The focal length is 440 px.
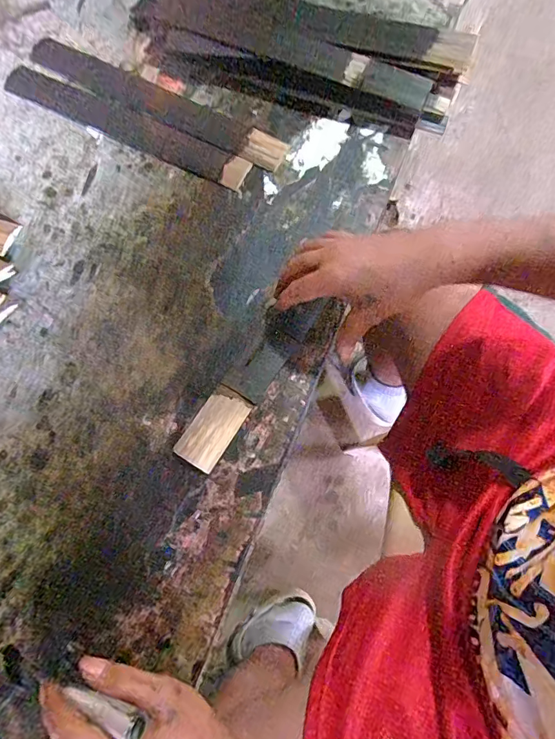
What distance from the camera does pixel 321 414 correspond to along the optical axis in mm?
975

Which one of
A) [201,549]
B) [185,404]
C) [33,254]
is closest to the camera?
[201,549]

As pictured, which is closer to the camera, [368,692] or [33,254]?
[368,692]

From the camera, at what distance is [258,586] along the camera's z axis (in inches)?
33.69

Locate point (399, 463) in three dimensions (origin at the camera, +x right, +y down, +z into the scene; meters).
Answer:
(0.147, 0.114, 0.529)

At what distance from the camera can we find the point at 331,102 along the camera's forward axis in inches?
20.65

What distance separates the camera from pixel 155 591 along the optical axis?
1.281 feet

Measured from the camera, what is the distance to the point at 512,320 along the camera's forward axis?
0.482 meters

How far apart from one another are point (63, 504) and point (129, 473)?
0.220 feet

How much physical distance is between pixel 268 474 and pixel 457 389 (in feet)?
0.765

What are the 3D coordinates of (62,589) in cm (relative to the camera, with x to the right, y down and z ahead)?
(-19.4, 19.8, 39.4)

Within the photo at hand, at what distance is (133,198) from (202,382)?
24.2 cm

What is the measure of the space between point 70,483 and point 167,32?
1.823 ft

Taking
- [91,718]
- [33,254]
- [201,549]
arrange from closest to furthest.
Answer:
1. [91,718]
2. [201,549]
3. [33,254]

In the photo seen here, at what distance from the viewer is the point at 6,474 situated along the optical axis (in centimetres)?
42.8

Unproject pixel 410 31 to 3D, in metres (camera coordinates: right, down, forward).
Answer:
(0.148, -0.375, 0.485)

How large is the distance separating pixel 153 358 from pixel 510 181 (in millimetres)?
1003

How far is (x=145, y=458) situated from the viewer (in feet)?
1.406

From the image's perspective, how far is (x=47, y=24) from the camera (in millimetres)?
577

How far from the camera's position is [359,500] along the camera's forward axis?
3.028 feet

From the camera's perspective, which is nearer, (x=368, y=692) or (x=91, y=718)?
(x=91, y=718)

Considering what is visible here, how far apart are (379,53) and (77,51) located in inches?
15.17

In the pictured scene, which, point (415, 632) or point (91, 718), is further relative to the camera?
point (415, 632)
